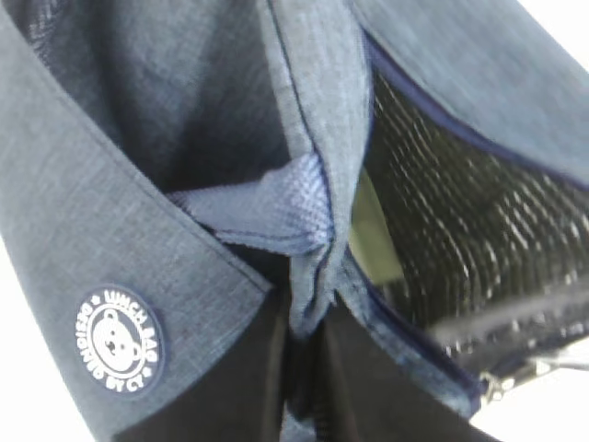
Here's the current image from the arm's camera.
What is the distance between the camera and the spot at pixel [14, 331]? 24.7 cm
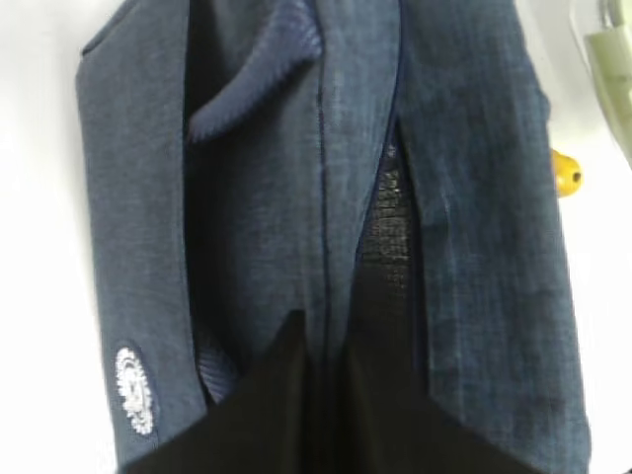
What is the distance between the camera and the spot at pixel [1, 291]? 19.6 cm
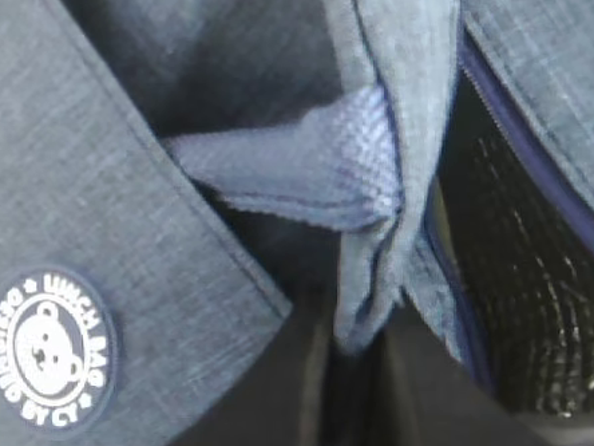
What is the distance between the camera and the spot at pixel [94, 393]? 11.6 cm
